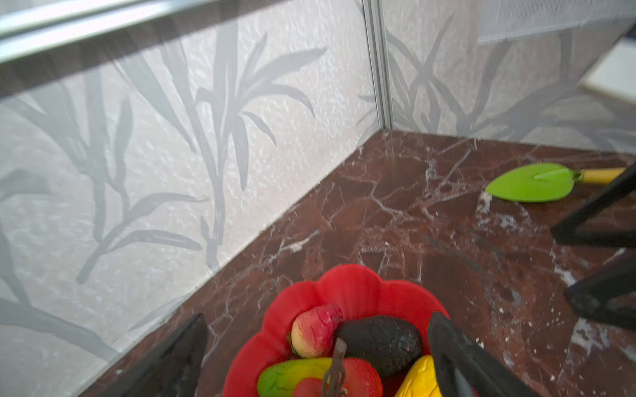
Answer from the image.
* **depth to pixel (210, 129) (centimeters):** 41
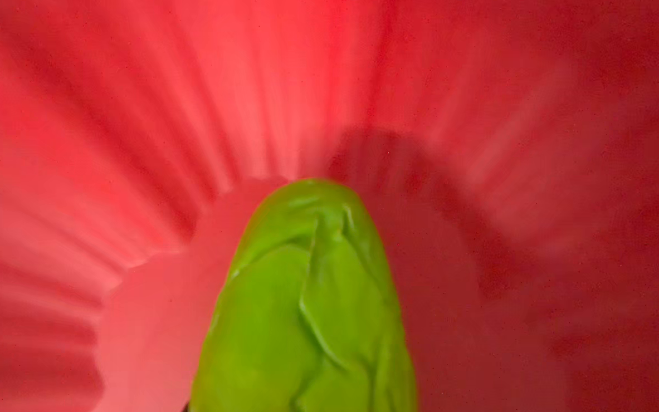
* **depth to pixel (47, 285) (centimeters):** 10
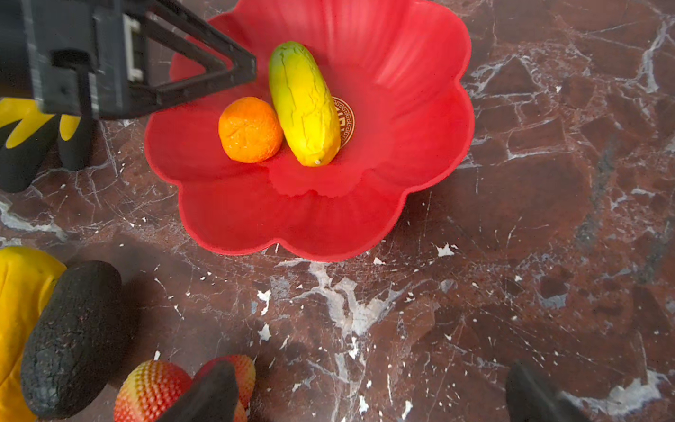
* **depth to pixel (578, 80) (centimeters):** 25
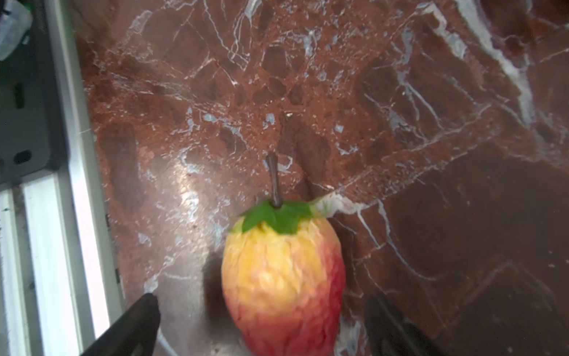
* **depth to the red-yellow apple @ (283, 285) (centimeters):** 8
